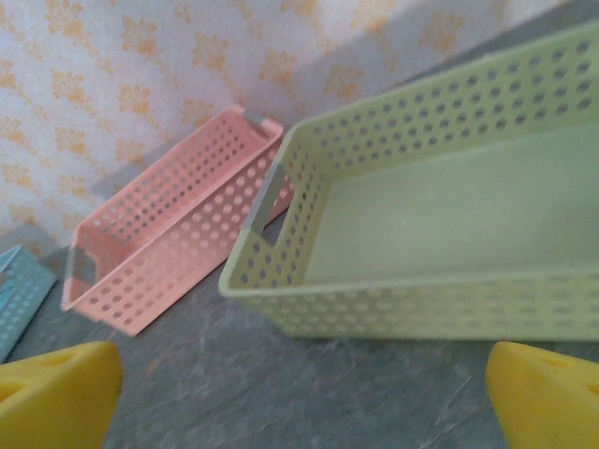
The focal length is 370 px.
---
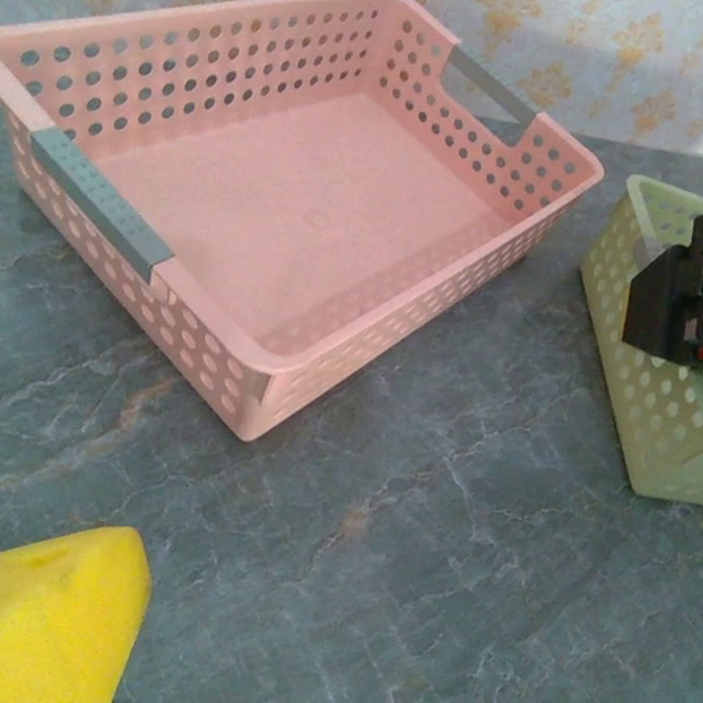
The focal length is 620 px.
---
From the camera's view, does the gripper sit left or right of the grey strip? Right.
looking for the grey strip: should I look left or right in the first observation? Left.
